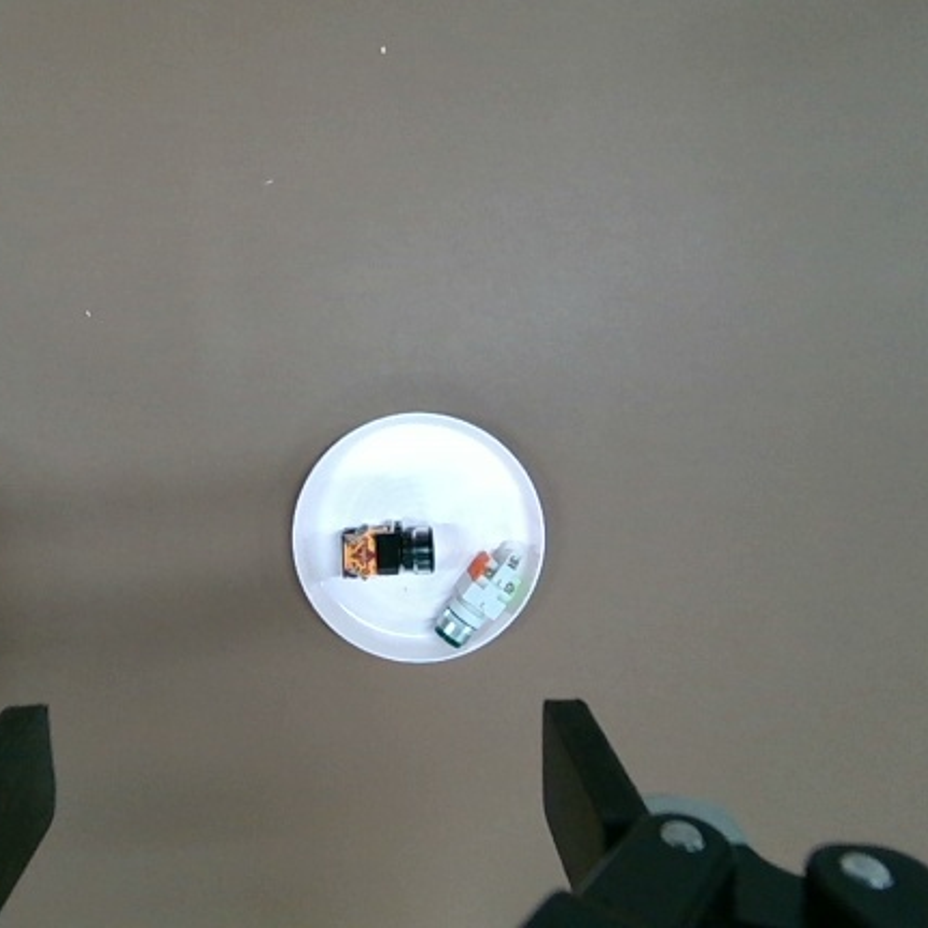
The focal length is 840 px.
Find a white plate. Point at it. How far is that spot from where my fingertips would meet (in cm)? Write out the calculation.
Where the fingertips would meet: pixel (296, 718), depth ~ 16.4 cm
White plate: pixel (436, 470), depth ~ 62.2 cm
Ahead = object depth - fingertip depth = 62.2 - 16.4 = 45.8 cm
Right of the fingertips ~ 7.4 cm
Down from the fingertips ~ -1.8 cm
Distance = sqrt(ahead**2 + right**2 + down**2) = sqrt(45.8**2 + 7.4**2 + (-1.8)**2) = 46.4 cm
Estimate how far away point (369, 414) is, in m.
0.63
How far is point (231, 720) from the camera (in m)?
0.64
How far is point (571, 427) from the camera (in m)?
0.62
